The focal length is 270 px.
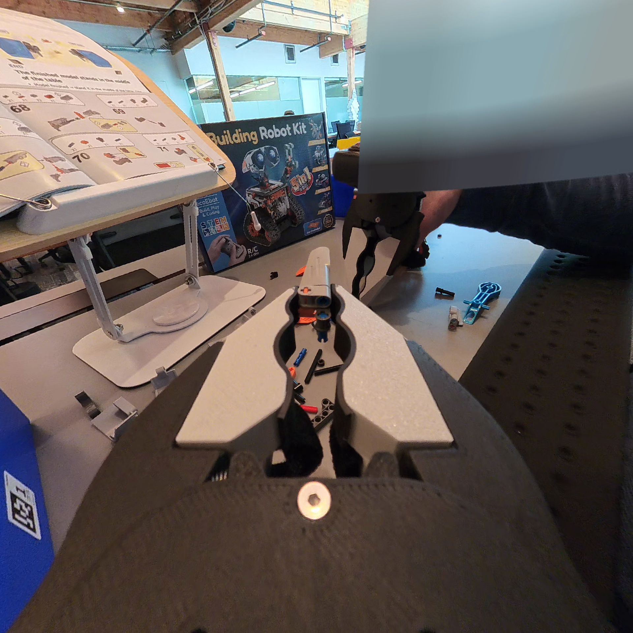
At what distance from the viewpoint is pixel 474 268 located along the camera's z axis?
41.4 cm

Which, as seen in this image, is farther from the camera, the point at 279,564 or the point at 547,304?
the point at 547,304

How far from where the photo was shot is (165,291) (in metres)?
0.46

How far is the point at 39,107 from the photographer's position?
9.56 inches

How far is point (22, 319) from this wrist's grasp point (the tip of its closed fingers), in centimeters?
54.8

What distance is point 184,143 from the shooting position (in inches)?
13.39

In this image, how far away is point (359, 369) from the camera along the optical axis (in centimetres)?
8.2

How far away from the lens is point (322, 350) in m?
0.30

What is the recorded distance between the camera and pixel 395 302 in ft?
1.18

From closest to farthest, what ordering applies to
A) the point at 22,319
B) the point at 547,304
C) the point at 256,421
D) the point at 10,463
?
the point at 256,421 < the point at 10,463 < the point at 547,304 < the point at 22,319

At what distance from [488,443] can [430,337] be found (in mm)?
249

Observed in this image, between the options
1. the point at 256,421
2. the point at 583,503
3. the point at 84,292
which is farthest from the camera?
the point at 84,292

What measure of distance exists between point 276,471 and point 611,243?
1.394ft

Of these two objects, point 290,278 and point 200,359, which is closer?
point 200,359

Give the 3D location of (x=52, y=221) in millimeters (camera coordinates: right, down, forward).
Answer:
(-203, -73, 205)

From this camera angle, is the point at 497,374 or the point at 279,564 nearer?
the point at 279,564

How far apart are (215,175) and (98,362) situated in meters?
0.27

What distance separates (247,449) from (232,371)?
0.03m

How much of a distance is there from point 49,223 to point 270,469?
24.9cm

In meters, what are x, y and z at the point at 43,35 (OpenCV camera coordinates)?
(-0.302, -0.311, 0.293)

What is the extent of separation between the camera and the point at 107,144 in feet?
0.86

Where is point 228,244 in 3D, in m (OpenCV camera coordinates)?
(-0.163, -0.134, 0.493)

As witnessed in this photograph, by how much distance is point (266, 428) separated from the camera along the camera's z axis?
68mm

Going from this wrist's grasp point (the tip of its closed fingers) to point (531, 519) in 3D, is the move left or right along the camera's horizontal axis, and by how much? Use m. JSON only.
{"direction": "right", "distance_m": 0.040}

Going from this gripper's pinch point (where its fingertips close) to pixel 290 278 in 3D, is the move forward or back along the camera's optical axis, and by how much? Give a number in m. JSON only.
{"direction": "forward", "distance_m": 0.301}

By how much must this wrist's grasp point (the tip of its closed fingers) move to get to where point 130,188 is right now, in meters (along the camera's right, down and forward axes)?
(-0.172, -0.103, 0.094)
